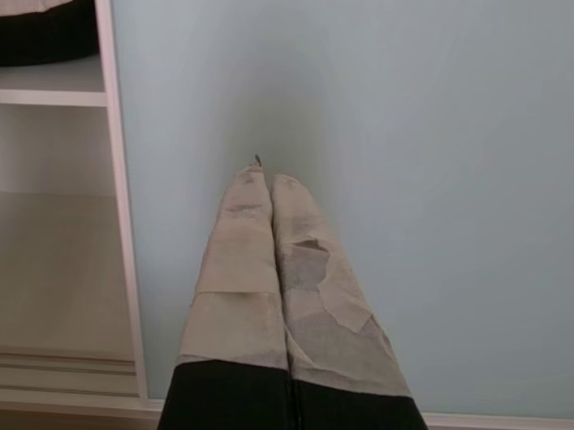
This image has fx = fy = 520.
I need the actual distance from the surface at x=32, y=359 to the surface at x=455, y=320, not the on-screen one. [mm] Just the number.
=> 627
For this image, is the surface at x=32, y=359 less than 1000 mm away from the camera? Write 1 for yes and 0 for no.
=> 1
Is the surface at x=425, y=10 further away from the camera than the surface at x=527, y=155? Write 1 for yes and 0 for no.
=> 0
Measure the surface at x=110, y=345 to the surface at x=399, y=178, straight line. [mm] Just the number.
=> 543
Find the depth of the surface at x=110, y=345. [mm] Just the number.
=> 826
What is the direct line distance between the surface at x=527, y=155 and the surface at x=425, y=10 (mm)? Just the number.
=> 189
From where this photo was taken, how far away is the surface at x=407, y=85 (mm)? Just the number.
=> 504
